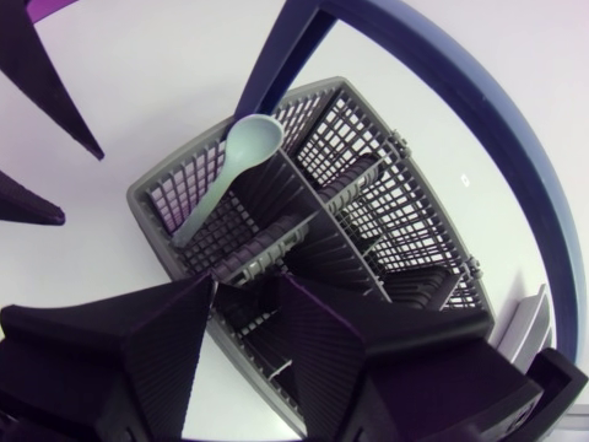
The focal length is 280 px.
Q: What's the camera's distance to the spoon at pixel <223, 171>?
A: 142 millimeters
Q: Could you estimate how far the basket at pixel <156, 203> is from the camera?
A: 129 millimeters
Q: Give me the direct distance from the spoon at pixel <223, 171> to the basket at pixel <156, 203>.
A: 39 millimeters
Q: The surface at <180, 77> — depth?
A: 255 millimeters
Q: closest to cam between the surface at <69, 44> and the surface at <33, 285>?
A: The surface at <33, 285>
Q: Okay, the surface at <243, 104> versus the surface at <71, 151>: which one's closer to the camera?
A: The surface at <243, 104>
Q: Measure how far the surface at <155, 31> and the surface at <230, 23> are from each other.
A: 100 millimeters
Q: Where along the depth axis is the surface at <230, 23>, counting from the camera?
A: 297 millimeters
